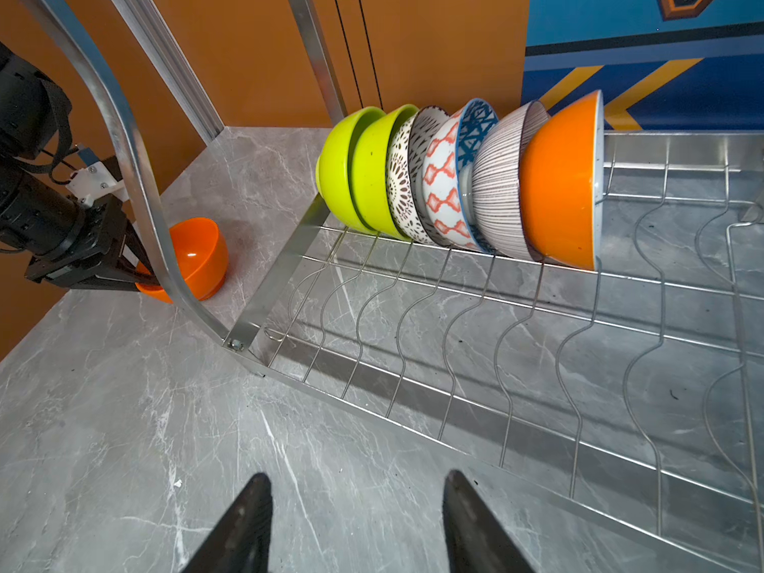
Along the gripper's pointing direction, would the small bowl located at (497, 160) lie beyond a 37cm advance?
nope
Homework: given the wrist camera view, must the robot's hand move up or down to point directly at the small bowl located at (497, 160)? Reply in plain English.
Up, toward the small bowl located at (497, 160).
How far are the tips of the gripper jaws from the round glossy bowl located at (369, 179) (centimeters)? Reply in plain English.
The round glossy bowl located at (369, 179) is 23.6cm away.
State whether the small bowl located at (497, 160) appears left or right of the gripper. Reply in plain English.
That's right.
